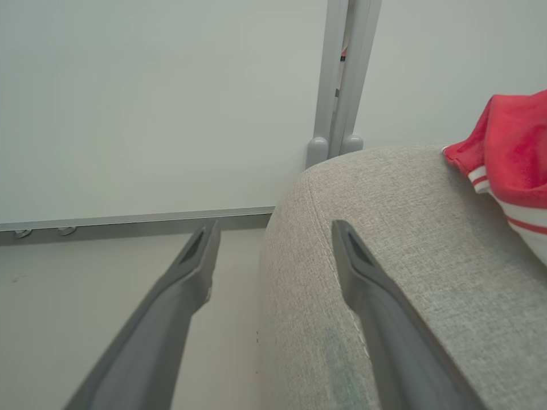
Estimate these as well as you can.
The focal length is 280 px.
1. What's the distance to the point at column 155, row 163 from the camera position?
527 millimeters
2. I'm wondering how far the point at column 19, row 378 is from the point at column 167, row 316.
512 millimeters
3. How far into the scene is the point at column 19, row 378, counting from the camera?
373 millimeters
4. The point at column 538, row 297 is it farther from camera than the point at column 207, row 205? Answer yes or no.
no
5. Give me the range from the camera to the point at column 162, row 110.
479 millimeters
